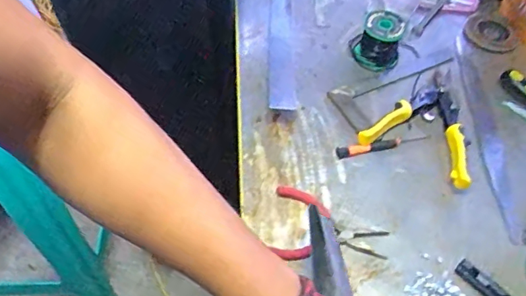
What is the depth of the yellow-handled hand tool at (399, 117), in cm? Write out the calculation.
Opposite edges: (398, 100), (466, 189)
Physical size across the line of sight ≈ 16.7 cm
Apparent size = √((466 - 398)² + (189 - 100)²) = 112 px
Focal length ≈ 500 px
Depth = focal length · physical size / apparent size = 500 · 16.7 / 112 = 74.6 cm
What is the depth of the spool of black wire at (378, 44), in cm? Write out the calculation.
Opposite edges: (391, 11), (367, 69)
Physical size across the line of sight ≈ 10.2 cm
Apparent size = √((391 - 367)² + (69 - 11)²) = 63 px
Depth = focal length · physical size / apparent size = 500 · 10.2 / 63 = 81.0 cm
